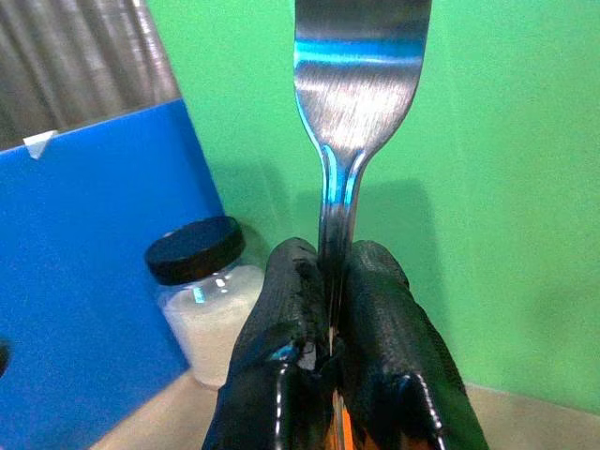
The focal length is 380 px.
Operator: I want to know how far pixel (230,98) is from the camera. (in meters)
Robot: 0.332 m
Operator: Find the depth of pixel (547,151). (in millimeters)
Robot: 203 mm
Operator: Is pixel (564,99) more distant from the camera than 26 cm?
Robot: no
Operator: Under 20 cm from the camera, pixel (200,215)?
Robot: no
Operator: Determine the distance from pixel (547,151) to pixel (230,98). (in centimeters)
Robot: 24.5 cm
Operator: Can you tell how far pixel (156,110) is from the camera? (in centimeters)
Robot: 42.2 cm
